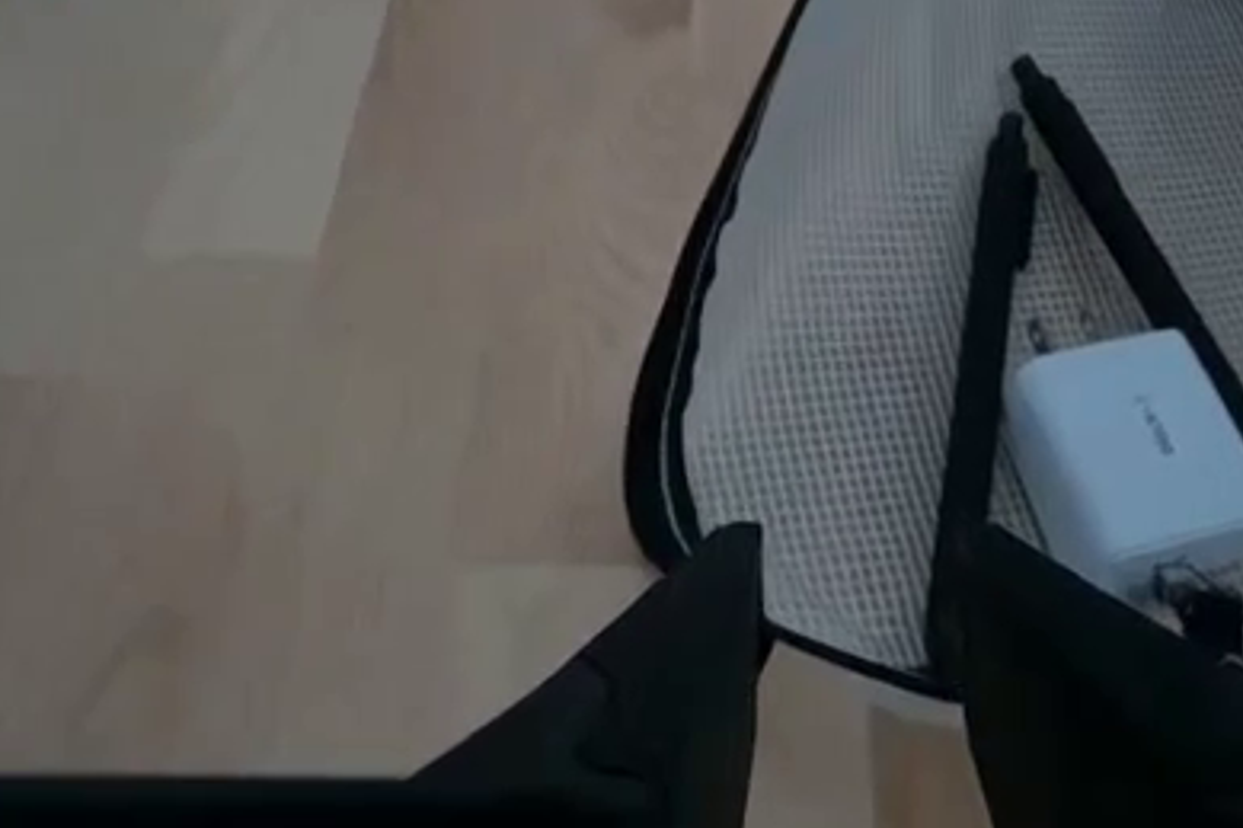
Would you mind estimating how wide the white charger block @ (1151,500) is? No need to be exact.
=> 4 centimeters.
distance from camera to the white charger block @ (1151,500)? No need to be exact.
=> 20 centimeters.
